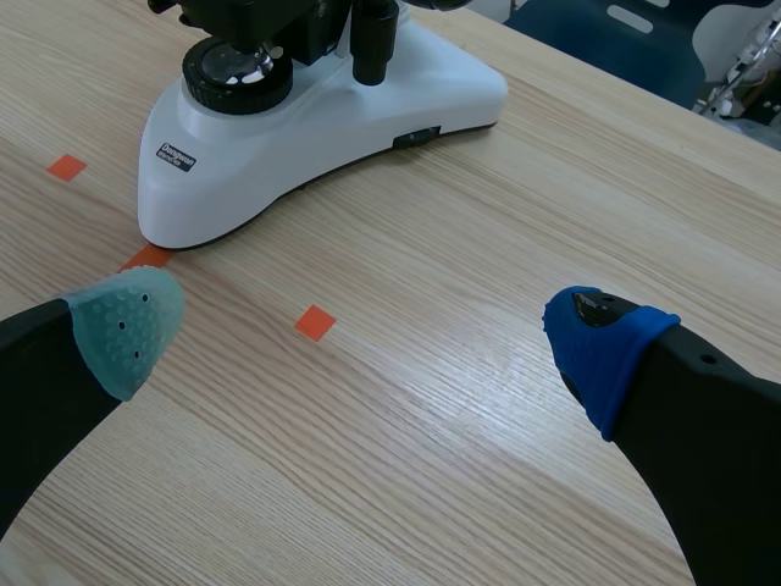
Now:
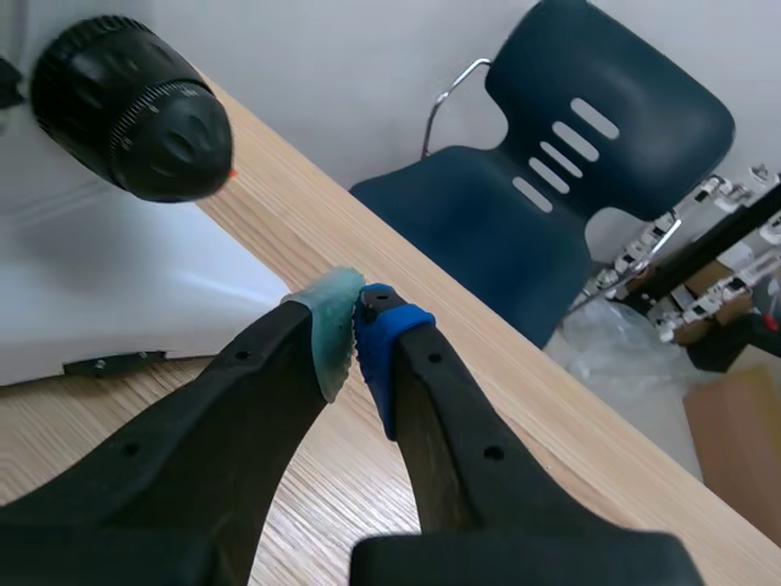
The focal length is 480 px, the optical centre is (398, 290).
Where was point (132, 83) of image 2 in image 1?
out of view
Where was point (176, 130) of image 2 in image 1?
out of view
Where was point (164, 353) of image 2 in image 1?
[439, 128]
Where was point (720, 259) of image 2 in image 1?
out of view
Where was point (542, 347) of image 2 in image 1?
hidden
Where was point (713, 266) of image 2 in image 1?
out of view
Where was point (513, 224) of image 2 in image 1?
[615, 52]
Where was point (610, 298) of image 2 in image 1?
[726, 115]
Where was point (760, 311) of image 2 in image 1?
out of view
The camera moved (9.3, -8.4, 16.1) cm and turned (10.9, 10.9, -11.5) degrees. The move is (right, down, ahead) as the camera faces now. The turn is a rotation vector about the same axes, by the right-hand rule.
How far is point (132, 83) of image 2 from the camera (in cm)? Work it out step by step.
Match in image 1: out of view, so can't triangulate
Depth ~ 15.8 cm
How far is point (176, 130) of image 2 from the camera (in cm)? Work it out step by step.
Match in image 1: out of view, so can't triangulate
Depth ~ 16.3 cm
